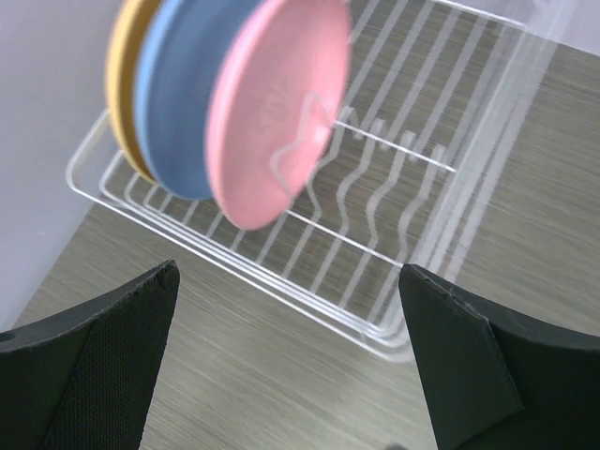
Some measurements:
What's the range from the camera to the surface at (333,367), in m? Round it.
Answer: around 0.35 metres
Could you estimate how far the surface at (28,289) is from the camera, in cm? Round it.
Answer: around 40 centimetres
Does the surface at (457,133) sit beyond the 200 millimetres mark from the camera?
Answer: yes
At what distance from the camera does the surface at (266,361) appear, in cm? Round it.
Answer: around 36 centimetres
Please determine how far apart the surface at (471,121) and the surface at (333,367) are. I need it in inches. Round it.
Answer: around 12 inches
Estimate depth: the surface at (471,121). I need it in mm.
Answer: around 394 millimetres
